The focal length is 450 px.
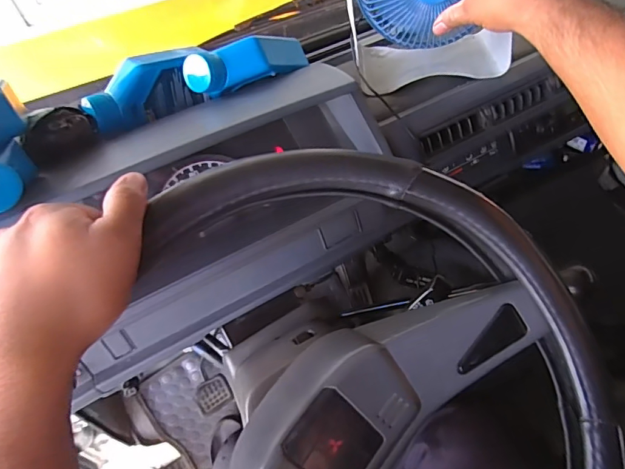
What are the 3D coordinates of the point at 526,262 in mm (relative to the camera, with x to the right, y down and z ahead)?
(161, 21, 321)

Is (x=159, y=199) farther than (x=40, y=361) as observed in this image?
Yes

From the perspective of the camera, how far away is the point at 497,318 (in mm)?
325

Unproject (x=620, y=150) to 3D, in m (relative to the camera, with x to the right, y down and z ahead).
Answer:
(0.221, -0.060, 0.293)

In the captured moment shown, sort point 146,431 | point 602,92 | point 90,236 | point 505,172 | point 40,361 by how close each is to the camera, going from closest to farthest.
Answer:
point 40,361 → point 90,236 → point 602,92 → point 505,172 → point 146,431

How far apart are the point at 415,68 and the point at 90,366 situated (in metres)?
0.513

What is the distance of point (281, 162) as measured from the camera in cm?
31.2

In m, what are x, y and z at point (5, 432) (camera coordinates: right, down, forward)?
(-0.128, 0.083, 0.211)

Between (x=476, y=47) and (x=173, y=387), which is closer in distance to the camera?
(x=476, y=47)

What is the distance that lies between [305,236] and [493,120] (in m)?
0.273

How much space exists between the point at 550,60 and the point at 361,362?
293 mm

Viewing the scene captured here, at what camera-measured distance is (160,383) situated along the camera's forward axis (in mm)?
1047

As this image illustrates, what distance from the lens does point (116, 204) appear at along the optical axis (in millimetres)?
274

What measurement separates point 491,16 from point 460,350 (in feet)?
1.026

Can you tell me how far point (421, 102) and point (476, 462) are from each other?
402 mm

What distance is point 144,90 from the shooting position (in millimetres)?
493

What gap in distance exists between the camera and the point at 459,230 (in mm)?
333

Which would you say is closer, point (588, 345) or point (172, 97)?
point (588, 345)

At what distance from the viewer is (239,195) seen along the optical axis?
1.013 feet

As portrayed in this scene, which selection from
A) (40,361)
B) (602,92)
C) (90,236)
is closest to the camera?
(40,361)

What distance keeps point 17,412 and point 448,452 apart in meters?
0.409

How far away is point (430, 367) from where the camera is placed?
32.5 centimetres

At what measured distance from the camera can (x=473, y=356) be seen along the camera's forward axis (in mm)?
324
